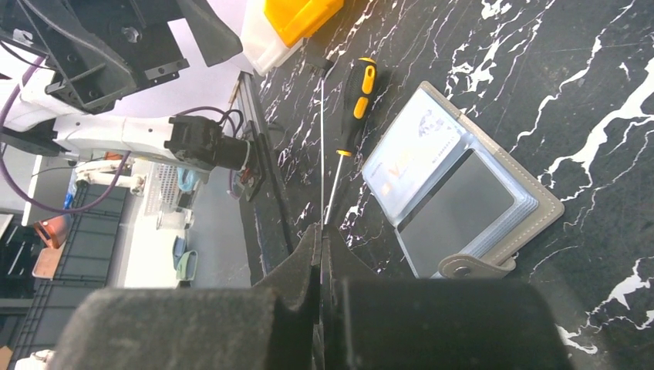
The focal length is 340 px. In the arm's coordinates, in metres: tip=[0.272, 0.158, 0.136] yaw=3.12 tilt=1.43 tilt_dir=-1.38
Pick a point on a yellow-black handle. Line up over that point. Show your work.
Yellow-black handle: pixel (359, 85)
Going straight down, the gripper lands at: (471, 261)
Error right in the picture ≈ -0.075 m
Error up in the picture ≈ 0.192 m
Picture right, in the arm's axes = (cos(yaw), sin(yaw)) = (cos(3.12), sin(3.12)) = (-1.000, 0.022)
Picture up, in the arm's axes = (-sin(yaw), cos(yaw)) = (-0.022, -1.000)
Move = error right × picture right + error up × picture up = -0.075 × (-1.000, 0.022) + 0.192 × (-0.022, -1.000) = (0.071, -0.194) m
Goal = tip + move = (0.272, 0.158) + (0.071, -0.194) = (0.343, -0.036) m
Distance to move = √(0.071² + (-0.194)²) = 0.207 m
Lined up before moving (within 0.02 m)? 0.207 ≥ 0.02, so no
